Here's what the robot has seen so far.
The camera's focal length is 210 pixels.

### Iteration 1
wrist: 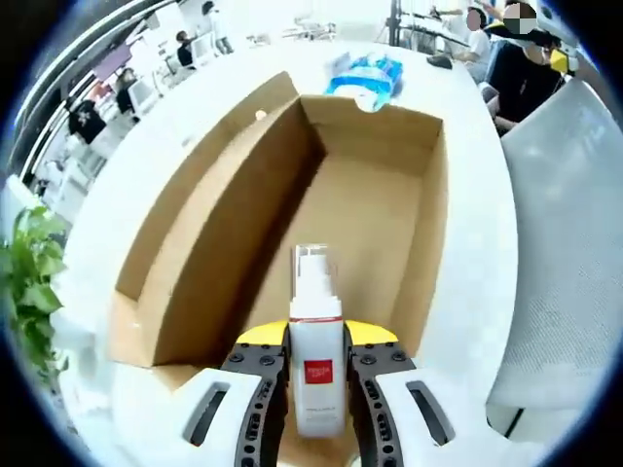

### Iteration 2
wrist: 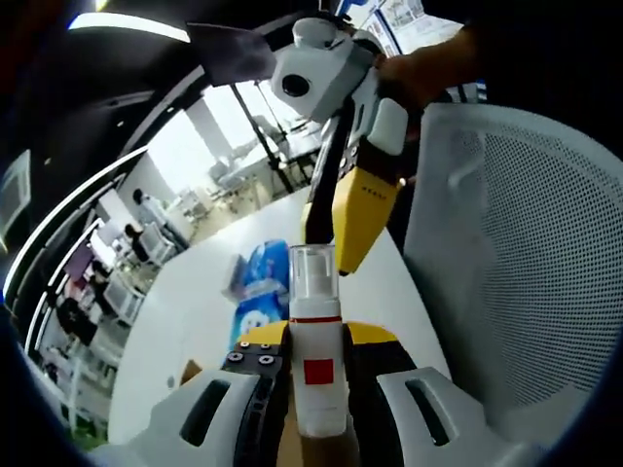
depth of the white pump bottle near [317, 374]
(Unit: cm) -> About 8.7 cm.
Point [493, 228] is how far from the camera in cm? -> About 15.3 cm.
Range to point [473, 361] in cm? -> About 16.8 cm.
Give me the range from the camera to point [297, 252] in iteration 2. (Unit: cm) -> About 11.3 cm.
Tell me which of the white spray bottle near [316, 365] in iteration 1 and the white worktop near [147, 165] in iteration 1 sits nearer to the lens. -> The white spray bottle.
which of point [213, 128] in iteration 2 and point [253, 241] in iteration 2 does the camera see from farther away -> Point [213, 128] in iteration 2.
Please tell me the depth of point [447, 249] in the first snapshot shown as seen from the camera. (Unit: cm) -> About 19.3 cm.
